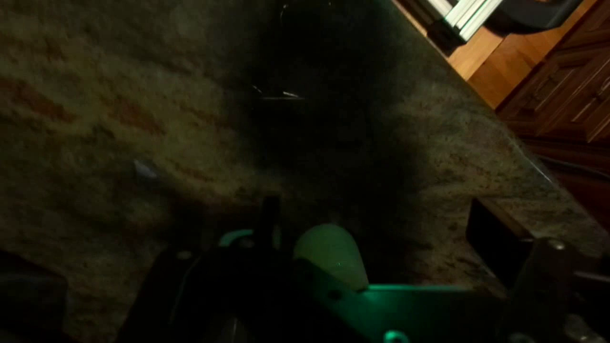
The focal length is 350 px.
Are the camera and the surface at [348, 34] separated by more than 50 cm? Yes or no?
No.

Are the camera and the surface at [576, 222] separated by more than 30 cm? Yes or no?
Yes.

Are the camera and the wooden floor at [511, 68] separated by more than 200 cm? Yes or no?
No.

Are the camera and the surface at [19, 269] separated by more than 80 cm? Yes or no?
No.

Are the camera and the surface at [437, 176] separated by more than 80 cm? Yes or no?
No.

